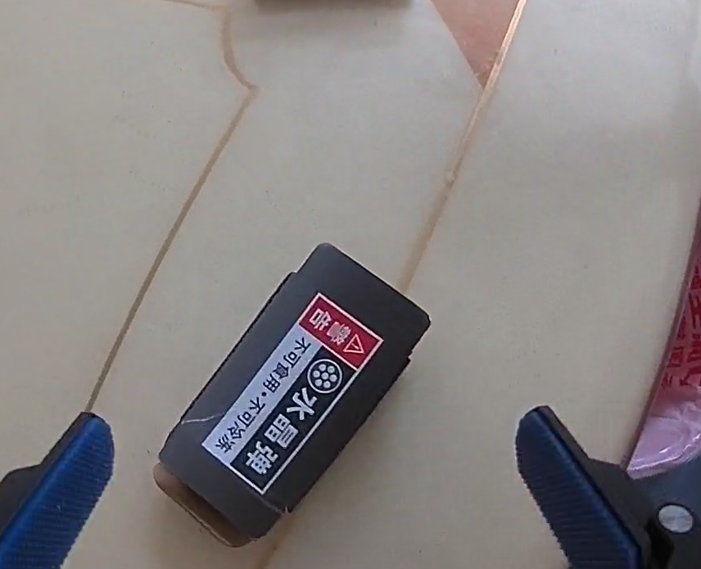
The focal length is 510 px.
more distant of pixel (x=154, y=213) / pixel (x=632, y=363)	Pixel (x=154, y=213).
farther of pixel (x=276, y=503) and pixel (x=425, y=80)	Pixel (x=425, y=80).
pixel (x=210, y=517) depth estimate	162 mm.
